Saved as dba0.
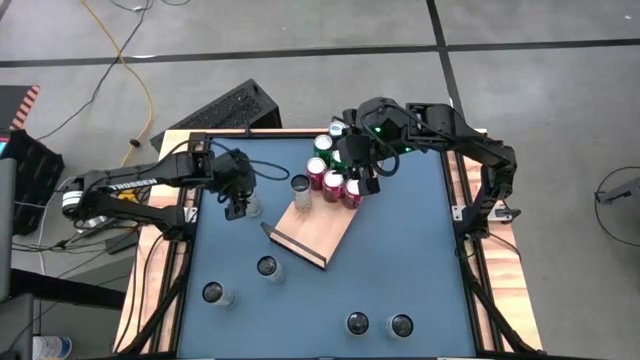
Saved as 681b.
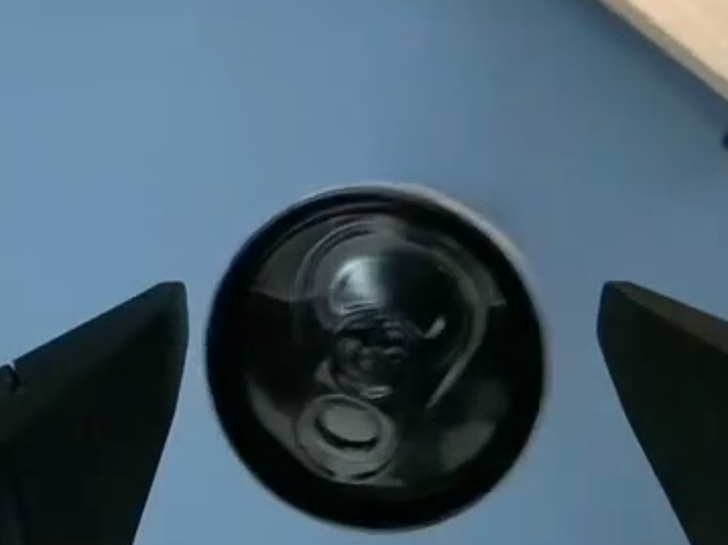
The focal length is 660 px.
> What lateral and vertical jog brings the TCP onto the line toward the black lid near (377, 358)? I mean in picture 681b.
3 mm left, 4 mm down
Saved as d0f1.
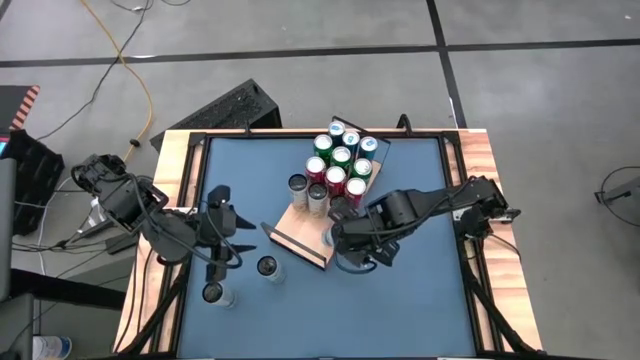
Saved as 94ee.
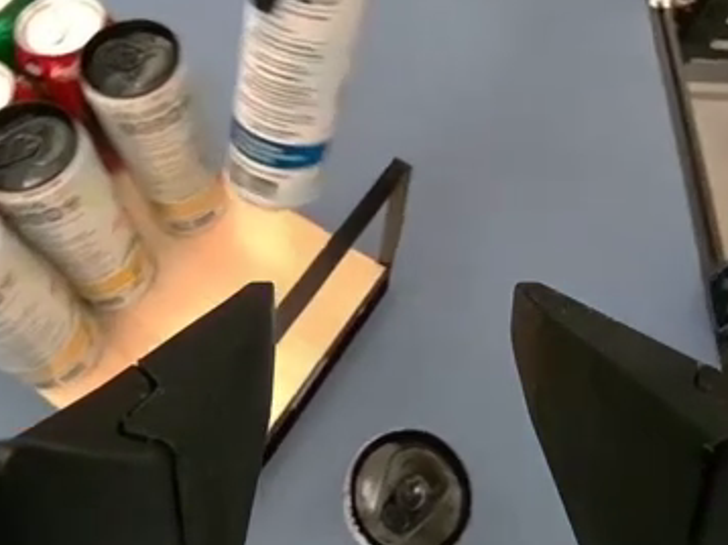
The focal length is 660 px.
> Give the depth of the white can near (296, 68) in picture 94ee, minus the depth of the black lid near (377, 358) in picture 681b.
228 mm
